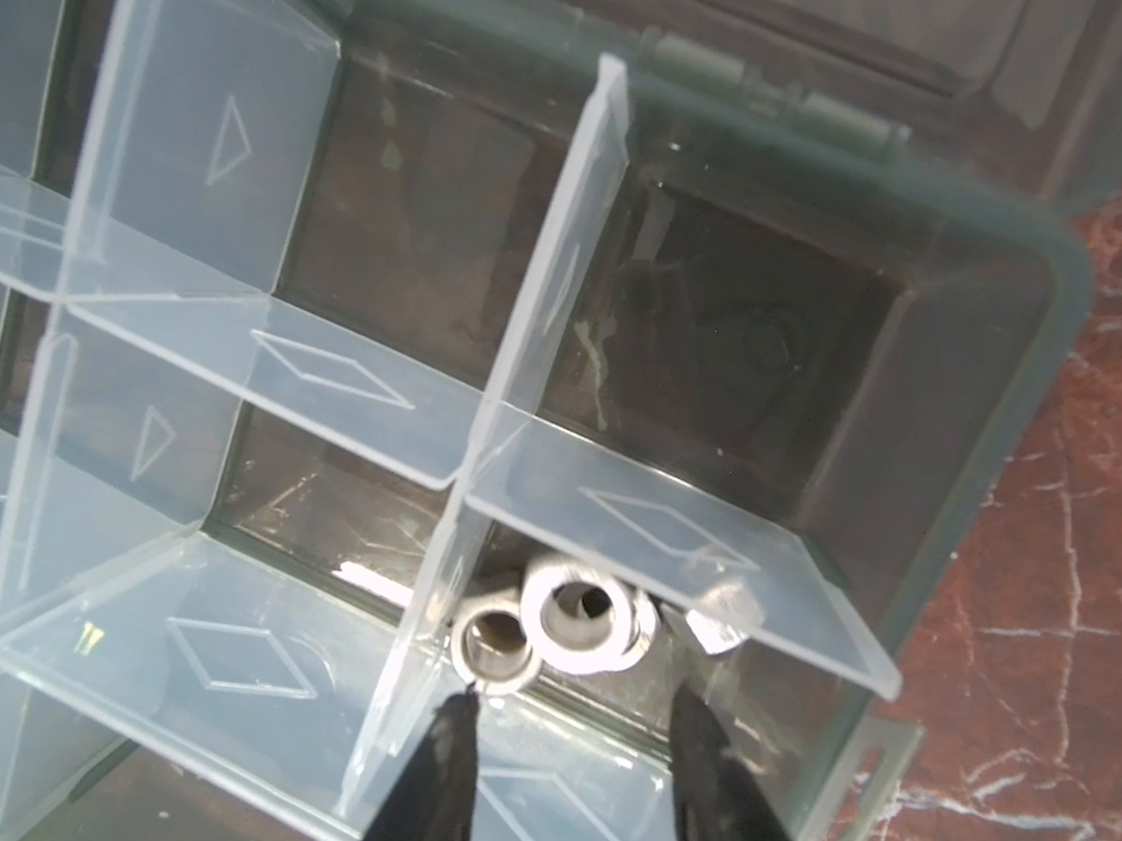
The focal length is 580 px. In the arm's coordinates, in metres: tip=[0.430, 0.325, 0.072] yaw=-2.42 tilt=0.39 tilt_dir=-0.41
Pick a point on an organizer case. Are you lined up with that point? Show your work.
Organizer case: at (1014, 370)
Where the gripper would land: (593, 588)
Offset right in the image ≈ 0.068 m
Offset up in the image ≈ 0.053 m
Image right, in the arm's axes = (cos(yaw), sin(yaw)) = (cos(-2.42), sin(-2.42)) = (-0.751, -0.661)
Image up, in the arm's axes = (-sin(yaw), cos(yaw)) = (0.661, -0.751)
Move = offset right · image right + offset up · image up = 0.068 · (-0.751, -0.661) + 0.053 · (0.661, -0.751) = (-0.016, -0.085) m
New position = tip + move = (0.430, 0.325) + (-0.016, -0.085) = (0.414, 0.240) m
Distance to move = √((-0.016)² + (-0.085)²) = 0.086 m
Lined up (within 0.02 m)? 0.086 ≥ 0.02, so no
